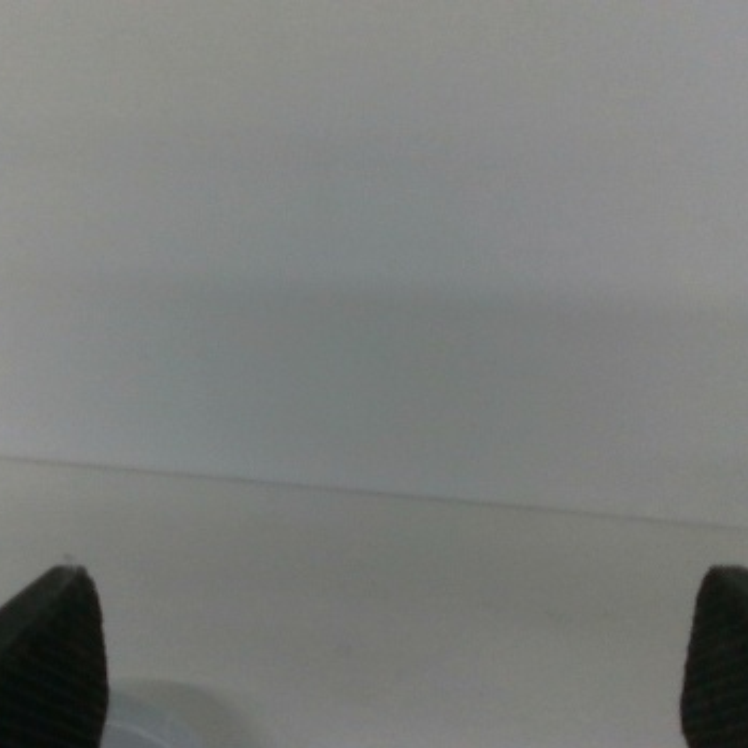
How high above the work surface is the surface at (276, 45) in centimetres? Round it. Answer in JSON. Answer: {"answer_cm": 31}
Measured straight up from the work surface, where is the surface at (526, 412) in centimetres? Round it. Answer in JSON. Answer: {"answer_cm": 8}
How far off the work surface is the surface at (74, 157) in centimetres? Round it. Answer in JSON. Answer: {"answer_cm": 24}
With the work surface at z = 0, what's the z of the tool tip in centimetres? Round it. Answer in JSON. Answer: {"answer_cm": 39}
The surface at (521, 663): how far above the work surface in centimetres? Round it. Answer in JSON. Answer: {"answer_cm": 0}
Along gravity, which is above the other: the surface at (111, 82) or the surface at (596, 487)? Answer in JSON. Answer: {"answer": "surface at (111, 82)"}
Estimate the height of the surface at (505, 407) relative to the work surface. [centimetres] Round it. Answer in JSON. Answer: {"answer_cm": 8}
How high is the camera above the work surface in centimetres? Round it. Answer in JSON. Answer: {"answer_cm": 49}
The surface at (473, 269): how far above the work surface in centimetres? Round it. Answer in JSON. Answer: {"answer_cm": 18}
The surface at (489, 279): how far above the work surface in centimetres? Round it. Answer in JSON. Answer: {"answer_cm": 18}
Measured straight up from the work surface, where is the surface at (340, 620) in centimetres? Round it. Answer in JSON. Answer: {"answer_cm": 0}
